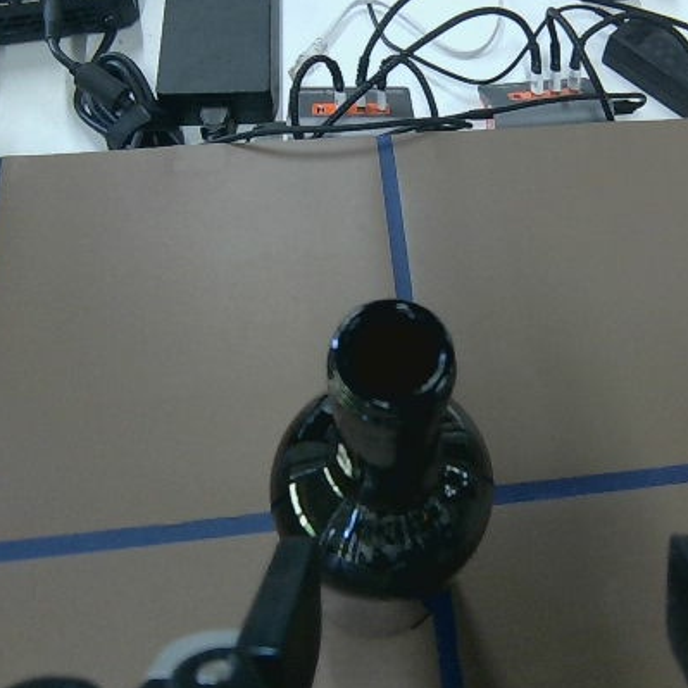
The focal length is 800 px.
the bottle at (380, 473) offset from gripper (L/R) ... Left: 2.5 centimeters
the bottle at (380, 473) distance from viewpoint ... 20.3 centimeters
